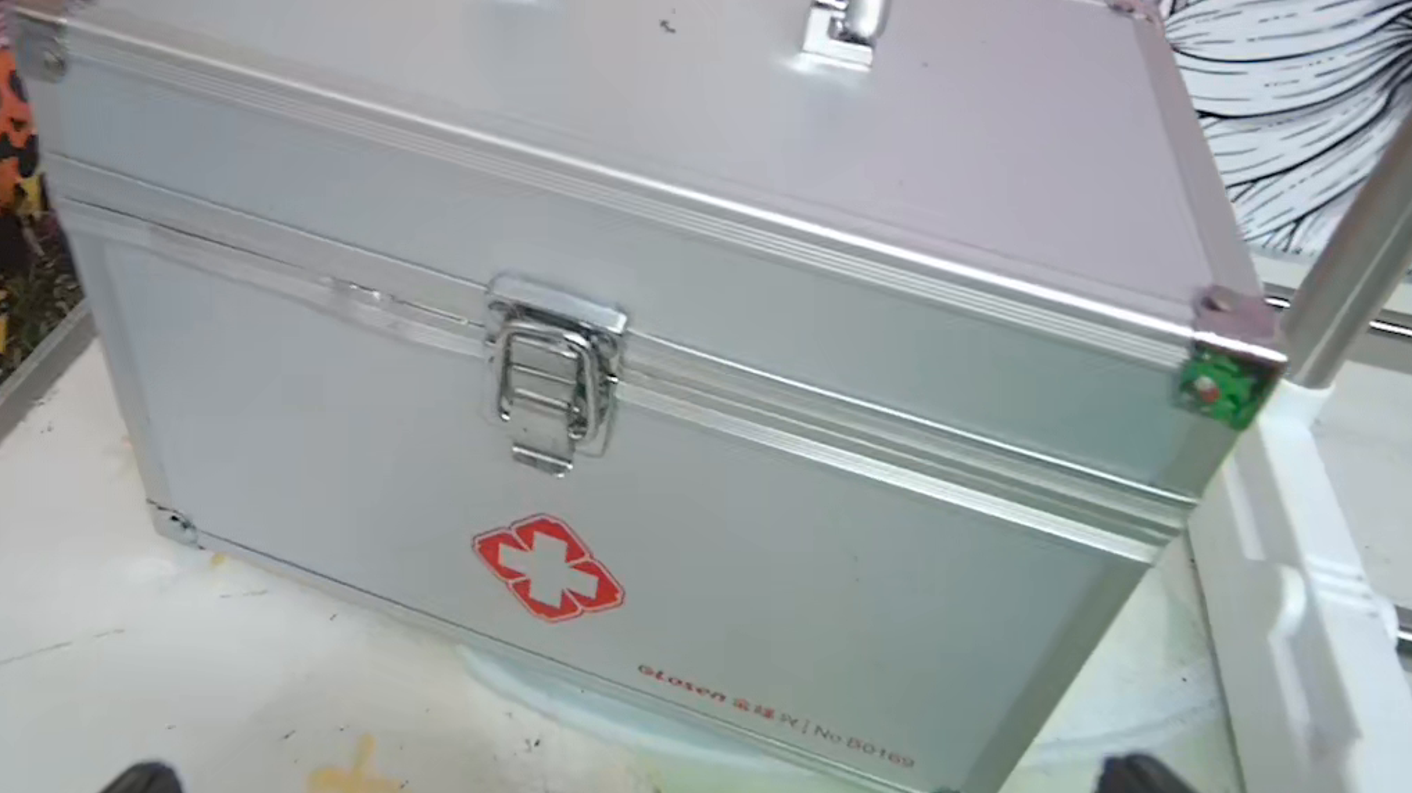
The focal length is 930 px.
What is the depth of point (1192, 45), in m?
0.466
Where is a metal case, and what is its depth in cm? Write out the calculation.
Pixel: (695, 350)
Endpoints: (19, 35), (1217, 463)
Size in pixels = sqrt((1217 - 19)^2 + (463 - 35)^2) = 1272 px
Actual size ≈ 23.7 cm
Distance = focal length * actual size / size in pixels = 930 * 23.7 / 1272 = 17.3 cm
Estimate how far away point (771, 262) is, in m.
0.163
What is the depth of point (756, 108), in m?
0.196
